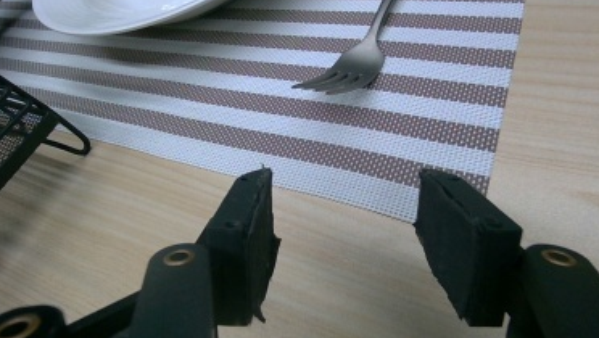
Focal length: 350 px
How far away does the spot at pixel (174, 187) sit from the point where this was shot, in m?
0.169 m
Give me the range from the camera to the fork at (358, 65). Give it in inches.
6.8 in
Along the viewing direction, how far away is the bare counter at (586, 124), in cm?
12.8 cm
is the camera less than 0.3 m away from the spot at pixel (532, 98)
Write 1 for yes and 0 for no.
1
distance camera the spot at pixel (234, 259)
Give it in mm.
70 mm
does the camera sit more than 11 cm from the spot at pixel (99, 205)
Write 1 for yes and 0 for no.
1
